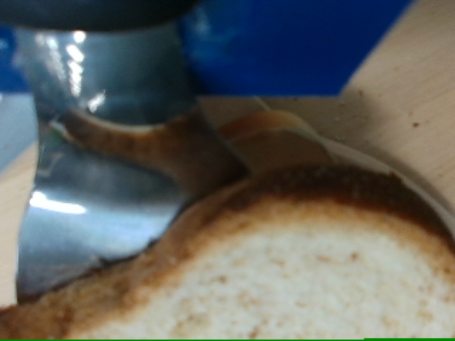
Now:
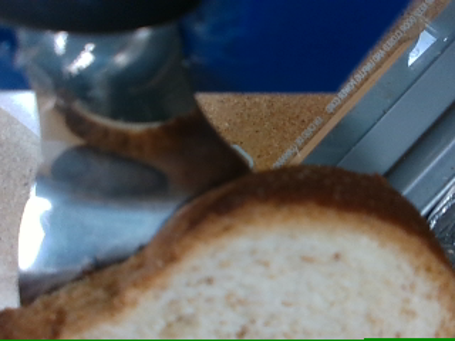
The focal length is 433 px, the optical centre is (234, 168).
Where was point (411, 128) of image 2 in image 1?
out of view
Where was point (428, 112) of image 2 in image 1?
out of view
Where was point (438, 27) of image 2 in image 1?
out of view
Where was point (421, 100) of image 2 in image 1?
out of view
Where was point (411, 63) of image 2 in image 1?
out of view
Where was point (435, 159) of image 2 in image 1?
out of view
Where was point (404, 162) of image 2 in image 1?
out of view
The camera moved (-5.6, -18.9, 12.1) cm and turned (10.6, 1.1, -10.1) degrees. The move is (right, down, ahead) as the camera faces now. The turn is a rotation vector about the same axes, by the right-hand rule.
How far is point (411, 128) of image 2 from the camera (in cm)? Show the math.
Match in image 1: out of view, so can't triangulate
Depth by eye ≈ 14.5 cm
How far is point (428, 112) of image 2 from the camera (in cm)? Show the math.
Match in image 1: out of view, so can't triangulate
Depth by eye ≈ 14.5 cm
